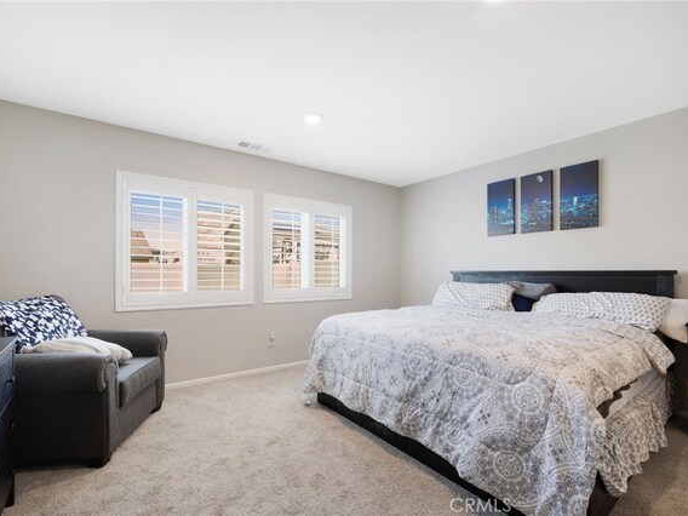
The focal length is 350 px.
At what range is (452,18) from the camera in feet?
6.04

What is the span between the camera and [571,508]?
1.37 metres

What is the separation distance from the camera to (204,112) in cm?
295

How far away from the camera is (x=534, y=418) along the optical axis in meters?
1.55

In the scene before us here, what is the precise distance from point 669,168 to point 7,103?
17.8ft

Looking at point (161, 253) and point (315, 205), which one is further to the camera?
point (315, 205)

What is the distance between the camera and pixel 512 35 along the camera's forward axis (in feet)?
6.46

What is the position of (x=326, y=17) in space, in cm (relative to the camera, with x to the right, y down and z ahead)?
(-9, -127, 183)

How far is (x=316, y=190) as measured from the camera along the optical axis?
14.9 feet

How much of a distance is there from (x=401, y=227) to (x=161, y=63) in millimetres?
3857

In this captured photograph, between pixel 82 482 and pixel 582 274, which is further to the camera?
pixel 582 274

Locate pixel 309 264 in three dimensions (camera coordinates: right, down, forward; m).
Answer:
(-0.44, 0.09, 4.48)

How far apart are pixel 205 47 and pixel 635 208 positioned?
365 cm

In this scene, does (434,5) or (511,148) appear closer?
(434,5)

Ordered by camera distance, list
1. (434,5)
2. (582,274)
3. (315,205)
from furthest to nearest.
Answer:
(315,205), (582,274), (434,5)

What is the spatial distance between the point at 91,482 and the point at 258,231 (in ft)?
8.72

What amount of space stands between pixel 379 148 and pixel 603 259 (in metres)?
2.42

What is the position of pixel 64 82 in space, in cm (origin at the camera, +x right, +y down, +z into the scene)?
(-200, -125, 249)

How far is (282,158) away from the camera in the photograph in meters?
4.11

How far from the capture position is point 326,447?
2308 mm

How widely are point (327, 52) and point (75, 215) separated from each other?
101 inches

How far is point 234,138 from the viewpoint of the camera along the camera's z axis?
3.53 meters

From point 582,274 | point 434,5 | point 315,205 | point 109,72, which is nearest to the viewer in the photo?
point 434,5
